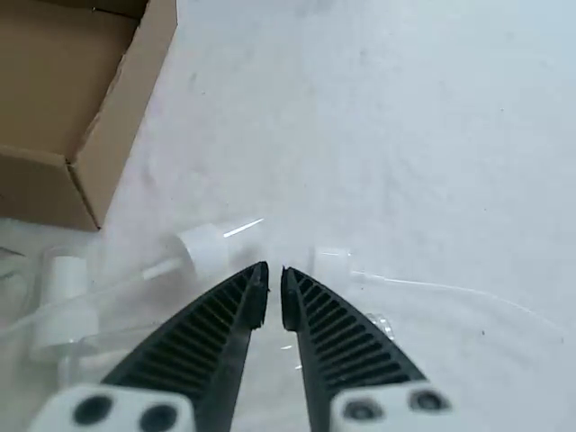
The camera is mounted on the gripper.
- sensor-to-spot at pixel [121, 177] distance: 0.23 m
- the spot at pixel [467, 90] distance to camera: 0.32 m
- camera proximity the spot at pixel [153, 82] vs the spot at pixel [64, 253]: the spot at pixel [64, 253]
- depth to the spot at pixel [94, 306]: 0.20 m
